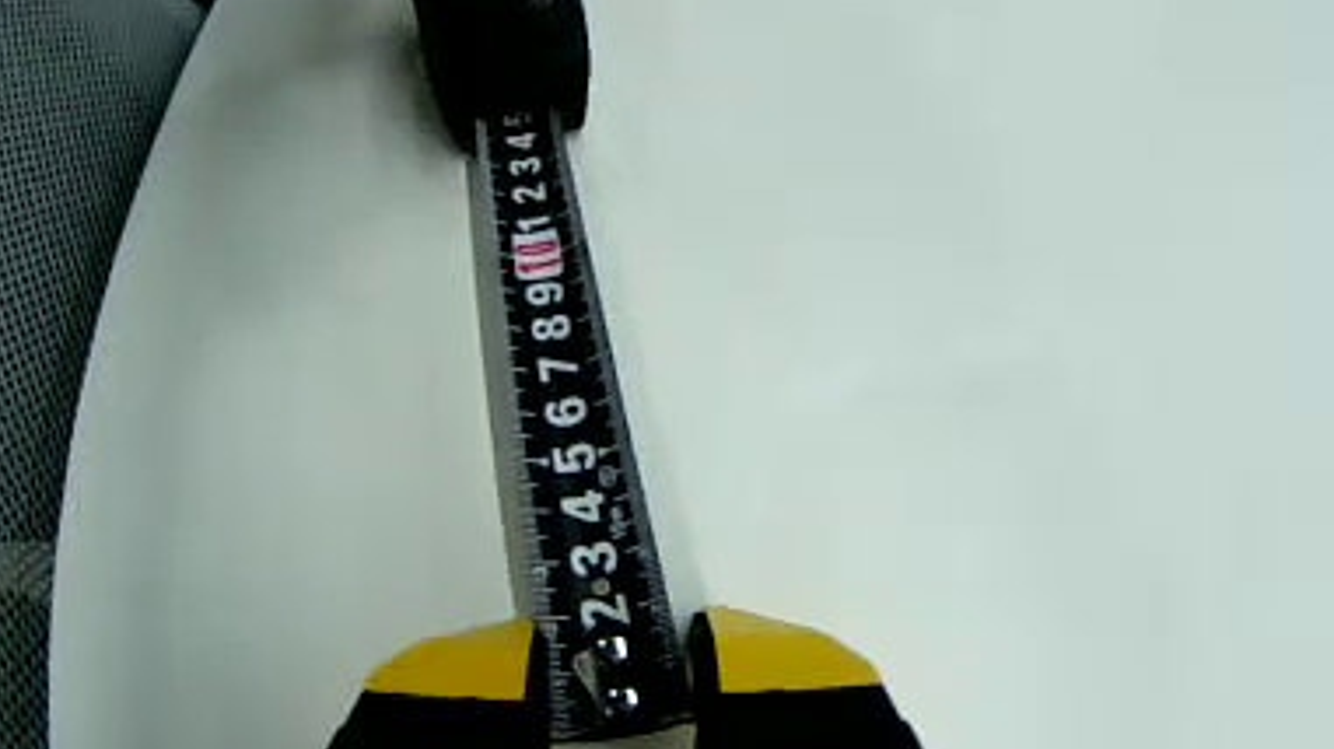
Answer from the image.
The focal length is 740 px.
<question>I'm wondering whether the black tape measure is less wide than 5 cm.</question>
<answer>Yep.</answer>
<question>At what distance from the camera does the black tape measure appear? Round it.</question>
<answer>12 cm.</answer>
